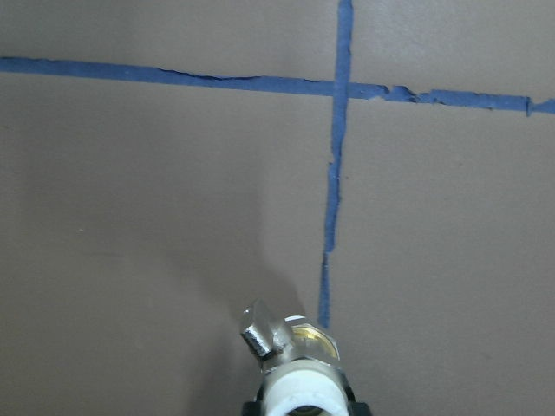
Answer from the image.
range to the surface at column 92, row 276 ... 25.1 centimetres
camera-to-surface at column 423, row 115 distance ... 25.8 centimetres
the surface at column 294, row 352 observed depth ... 18.2 centimetres
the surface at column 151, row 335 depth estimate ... 25.2 centimetres
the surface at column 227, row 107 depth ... 25.4 centimetres
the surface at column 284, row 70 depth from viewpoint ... 25.5 centimetres
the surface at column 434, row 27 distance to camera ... 25.8 centimetres
